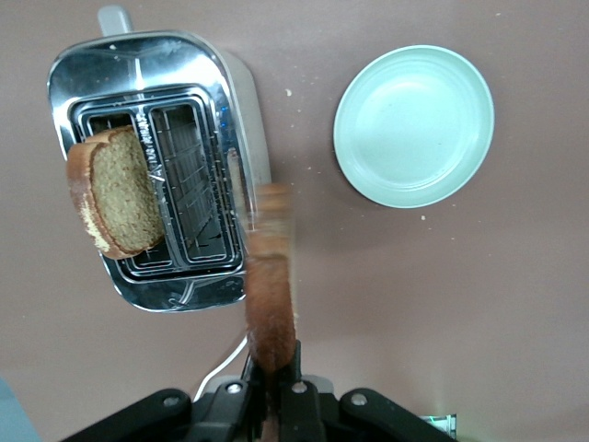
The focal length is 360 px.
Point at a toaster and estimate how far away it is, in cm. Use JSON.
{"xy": [187, 97], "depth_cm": 28.1}
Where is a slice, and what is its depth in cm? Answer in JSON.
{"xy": [111, 189], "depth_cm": 28.1}
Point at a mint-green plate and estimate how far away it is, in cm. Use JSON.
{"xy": [416, 115], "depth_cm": 45.5}
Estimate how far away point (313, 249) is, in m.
0.527
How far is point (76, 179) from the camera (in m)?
0.256
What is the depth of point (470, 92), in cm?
43.6
